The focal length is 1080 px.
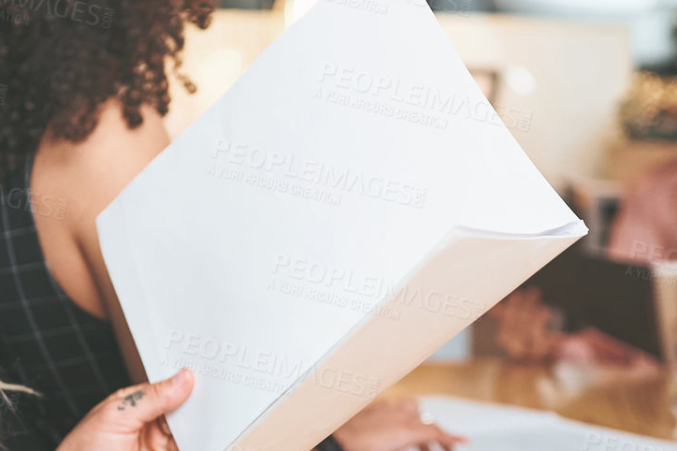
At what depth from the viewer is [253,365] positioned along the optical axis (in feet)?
2.48

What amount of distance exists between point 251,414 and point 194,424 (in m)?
0.09

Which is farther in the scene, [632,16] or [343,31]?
[632,16]

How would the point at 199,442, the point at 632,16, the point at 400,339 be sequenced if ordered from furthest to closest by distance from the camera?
the point at 632,16, the point at 199,442, the point at 400,339

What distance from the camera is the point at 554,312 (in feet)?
8.39

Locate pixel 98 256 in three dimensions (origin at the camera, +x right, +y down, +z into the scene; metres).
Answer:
(-0.25, 0.03, 1.13)

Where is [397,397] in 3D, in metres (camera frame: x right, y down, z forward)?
(0.09, 0.27, 1.72)

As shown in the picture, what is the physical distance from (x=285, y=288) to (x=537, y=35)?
3.71 meters

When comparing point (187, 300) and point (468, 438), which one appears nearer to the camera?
point (187, 300)

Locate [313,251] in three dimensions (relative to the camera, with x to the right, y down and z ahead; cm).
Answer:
(-2, 2, 74)

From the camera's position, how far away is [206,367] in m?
0.82

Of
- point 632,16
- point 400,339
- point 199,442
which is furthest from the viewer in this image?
point 632,16

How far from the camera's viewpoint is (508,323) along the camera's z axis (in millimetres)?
2231

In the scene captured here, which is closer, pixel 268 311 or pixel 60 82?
pixel 268 311

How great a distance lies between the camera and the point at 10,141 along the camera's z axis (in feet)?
3.90

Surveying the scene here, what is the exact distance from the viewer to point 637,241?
308cm

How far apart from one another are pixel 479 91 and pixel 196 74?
5.84 feet

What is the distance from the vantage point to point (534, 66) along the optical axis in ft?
14.1

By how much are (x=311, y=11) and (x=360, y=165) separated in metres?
0.11

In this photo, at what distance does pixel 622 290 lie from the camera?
1.87m

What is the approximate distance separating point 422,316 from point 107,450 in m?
0.41

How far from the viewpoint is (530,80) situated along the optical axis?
4.30 meters

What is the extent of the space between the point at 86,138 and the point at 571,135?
11.5 feet
